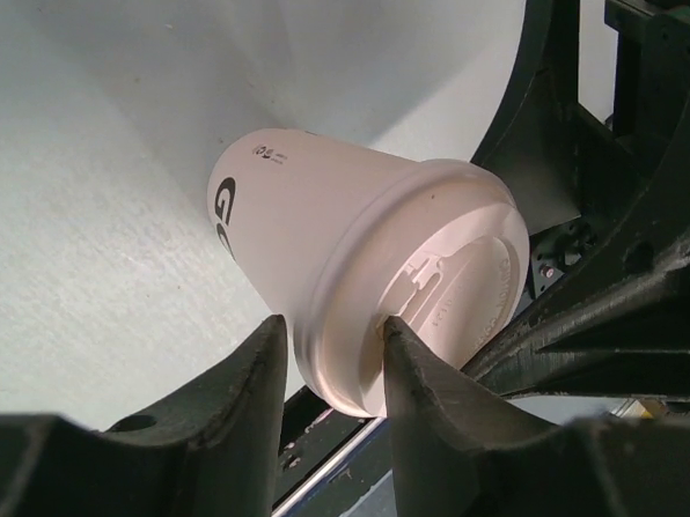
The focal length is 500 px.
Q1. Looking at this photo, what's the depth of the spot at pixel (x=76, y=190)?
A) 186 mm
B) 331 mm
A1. A

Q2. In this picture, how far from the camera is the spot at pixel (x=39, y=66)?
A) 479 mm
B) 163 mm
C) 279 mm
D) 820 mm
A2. B

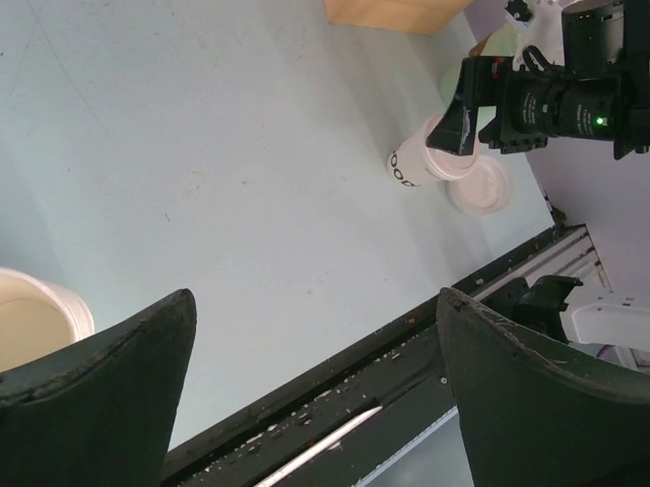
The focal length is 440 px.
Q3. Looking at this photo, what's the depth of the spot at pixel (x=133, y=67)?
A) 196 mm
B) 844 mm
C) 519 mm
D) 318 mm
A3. C

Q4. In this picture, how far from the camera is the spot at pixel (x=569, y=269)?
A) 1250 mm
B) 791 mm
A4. B

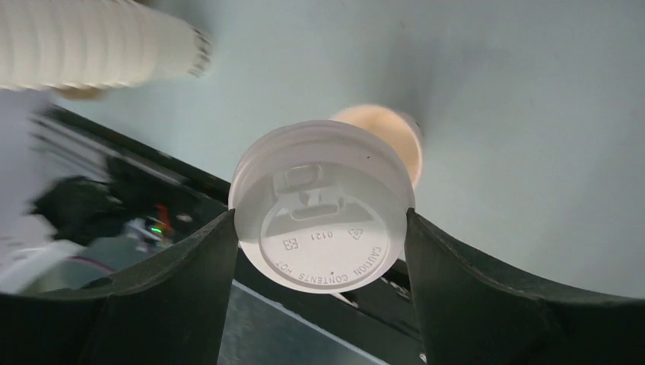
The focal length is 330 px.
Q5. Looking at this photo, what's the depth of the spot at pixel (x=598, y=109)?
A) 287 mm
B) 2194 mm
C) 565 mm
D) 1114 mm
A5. A

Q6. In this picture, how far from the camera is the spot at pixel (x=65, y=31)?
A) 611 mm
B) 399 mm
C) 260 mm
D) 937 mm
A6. C

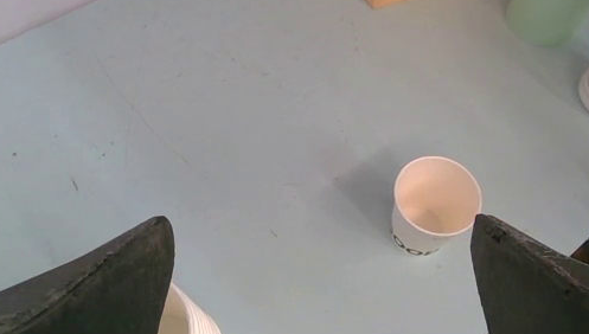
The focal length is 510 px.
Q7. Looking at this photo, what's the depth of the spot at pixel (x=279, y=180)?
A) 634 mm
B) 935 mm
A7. A

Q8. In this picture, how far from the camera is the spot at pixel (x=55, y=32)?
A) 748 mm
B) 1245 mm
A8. A

